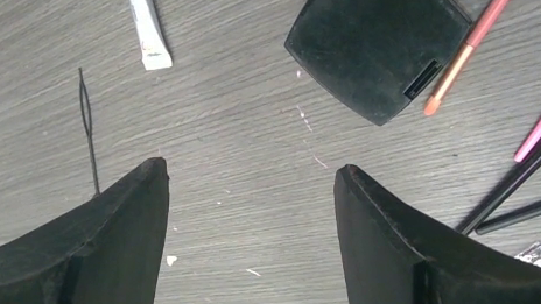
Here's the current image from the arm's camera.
**Question:** Is the black compact's pixel x-coordinate less than half the image width?
**Answer:** No.

**Question:** Is a leftward sweep from the image centre the one that risks meeting the black compact?
**Answer:** No.

**Question:** From the viewpoint of someone looking back toward the camera, is the white tube on their right or left?
**Answer:** Right.

**Question:** Would moving the gripper left in the camera's view bring it closer to the white tube?
**Answer:** Yes.

